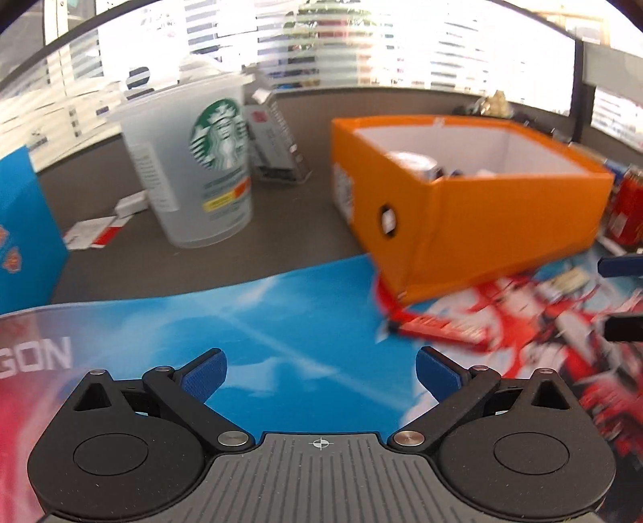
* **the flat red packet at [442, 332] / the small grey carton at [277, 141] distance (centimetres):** 29.4
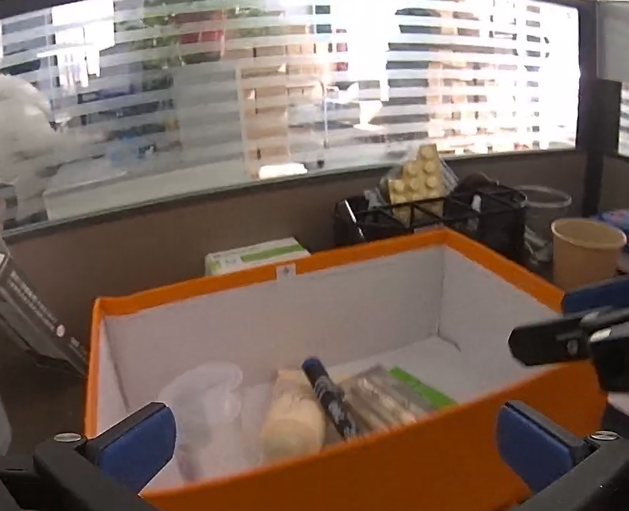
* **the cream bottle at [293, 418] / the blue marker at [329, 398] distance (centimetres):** 2.9
